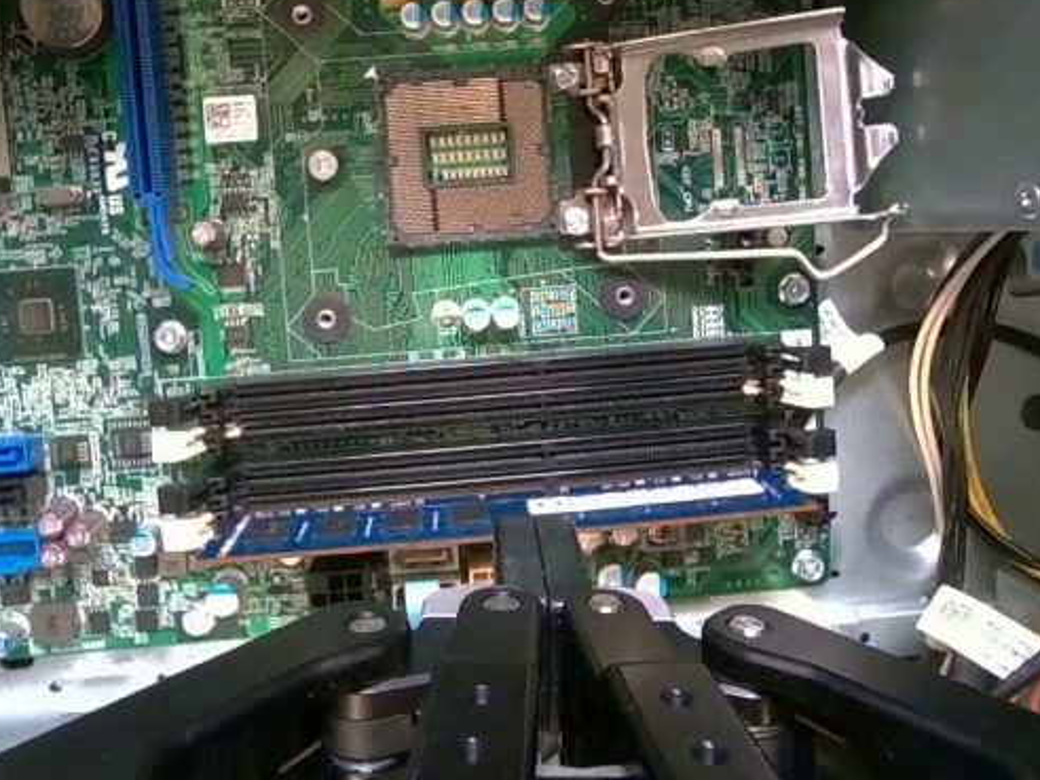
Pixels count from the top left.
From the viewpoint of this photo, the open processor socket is 0.207 m away.
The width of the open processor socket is 0.039 m.
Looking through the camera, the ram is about 0.192 m away.
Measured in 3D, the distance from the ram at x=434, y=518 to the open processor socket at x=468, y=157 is 0.087 m.
